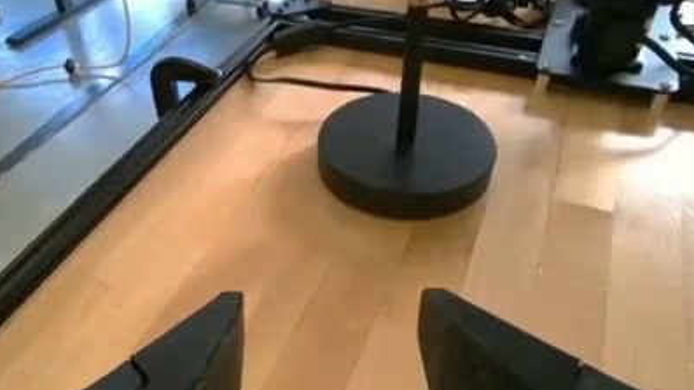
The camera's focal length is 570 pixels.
the surface at (25, 174) camera distance	1935 mm
extra camera distance the surface at (168, 128) compared to the surface at (163, 376)	486 mm
the surface at (20, 91) depth beyond the surface at (261, 229)	1894 mm
the surface at (126, 91) distance from lens	2373 mm
line length the surface at (644, 261) to the surface at (25, 174)	2040 mm
the surface at (644, 261) depth (from camera)	456 mm
